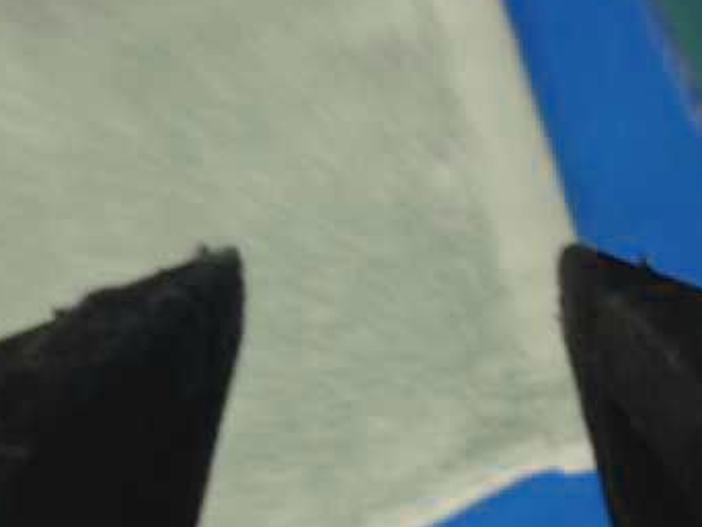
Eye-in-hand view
The range from the camera to the point at (x=29, y=462) is 9 cm.
Of the point at (x=138, y=60) and the point at (x=140, y=402), the one in front from the camera's view is the point at (x=140, y=402).
Measured from the camera, the point at (x=610, y=503) is 14 cm away.
Measured in 3D, the distance from the point at (x=610, y=503) to the point at (x=64, y=386) is 6 cm.
The point at (x=64, y=386) appears at a camera distance of 10 cm.
From the viewpoint of this photo, the point at (x=81, y=413) is 10 cm away.
